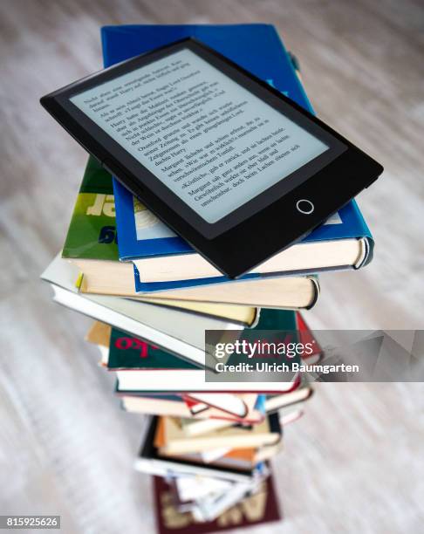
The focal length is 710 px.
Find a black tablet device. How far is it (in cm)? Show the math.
Location: (214, 151)
Opposite edges: (67, 85), (339, 206)
Size in pixels = sqrt((339 - 67)^2 + (206 - 85)^2) = 298 px
Actual size ≈ 18.0 cm
Depth = focal length * actual size / size in pixels = 710 * 18.0 / 298 = 42.9 cm
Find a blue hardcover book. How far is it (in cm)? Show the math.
Location: (159, 236)
Opposite edges: (188, 27), (253, 276)
Size in pixels = sqrt((253 - 188)^2 + (276 - 27)^2) = 257 px
Actual size ≈ 15.6 cm
Depth = focal length * actual size / size in pixels = 710 * 15.6 / 257 = 43.1 cm
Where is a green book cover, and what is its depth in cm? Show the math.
Location: (163, 359)
Opposite edges: (107, 363), (296, 323)
Size in pixels = sqrt((296 - 107)^2 + (363 - 323)^2) = 193 px
Actual size ≈ 14.6 cm
Depth = focal length * actual size / size in pixels = 710 * 14.6 / 193 = 53.7 cm
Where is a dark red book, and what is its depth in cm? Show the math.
Location: (224, 522)
Opposite edges: (155, 513), (278, 510)
Size in pixels = sqrt((278 - 155)^2 + (513 - 510)^2) = 123 px
Actual size ≈ 13.1 cm
Depth = focal length * actual size / size in pixels = 710 * 13.1 / 123 = 75.6 cm
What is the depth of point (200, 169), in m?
0.421
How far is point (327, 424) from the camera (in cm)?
81.3
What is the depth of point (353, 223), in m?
0.415
